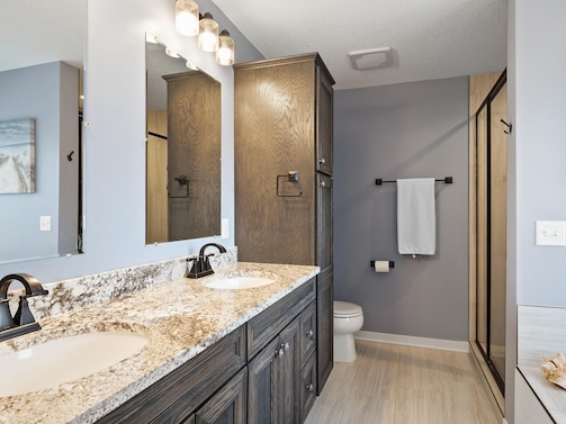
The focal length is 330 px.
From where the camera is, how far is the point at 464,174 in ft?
9.57

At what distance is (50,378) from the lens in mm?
876

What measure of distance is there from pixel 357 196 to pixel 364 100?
3.09ft

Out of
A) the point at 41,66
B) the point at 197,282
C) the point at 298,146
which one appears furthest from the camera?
the point at 298,146

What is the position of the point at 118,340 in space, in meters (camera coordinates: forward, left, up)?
(0.99, 0.49, -0.38)

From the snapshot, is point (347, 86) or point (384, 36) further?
point (347, 86)

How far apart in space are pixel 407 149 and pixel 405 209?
58 centimetres

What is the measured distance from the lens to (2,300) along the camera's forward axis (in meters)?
0.89

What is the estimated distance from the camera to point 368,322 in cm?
318

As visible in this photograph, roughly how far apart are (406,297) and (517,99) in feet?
6.47

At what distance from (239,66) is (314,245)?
1295mm

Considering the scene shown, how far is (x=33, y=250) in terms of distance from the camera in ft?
3.50

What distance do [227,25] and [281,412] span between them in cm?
227

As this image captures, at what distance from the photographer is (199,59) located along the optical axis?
1.91 meters

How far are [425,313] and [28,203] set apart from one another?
3.03 metres

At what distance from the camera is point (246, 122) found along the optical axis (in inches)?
87.8

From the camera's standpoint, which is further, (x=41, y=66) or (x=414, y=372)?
(x=414, y=372)

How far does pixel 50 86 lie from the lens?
110cm

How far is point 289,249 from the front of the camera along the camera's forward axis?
7.01 ft

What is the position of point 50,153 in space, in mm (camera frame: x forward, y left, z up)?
(1102, 751, 188)

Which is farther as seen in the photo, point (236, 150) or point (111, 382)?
point (236, 150)

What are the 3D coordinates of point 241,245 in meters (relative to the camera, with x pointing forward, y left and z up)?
(2.24, 0.28, -0.23)

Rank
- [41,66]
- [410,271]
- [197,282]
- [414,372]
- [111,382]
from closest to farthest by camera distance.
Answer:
[111,382] → [41,66] → [197,282] → [414,372] → [410,271]
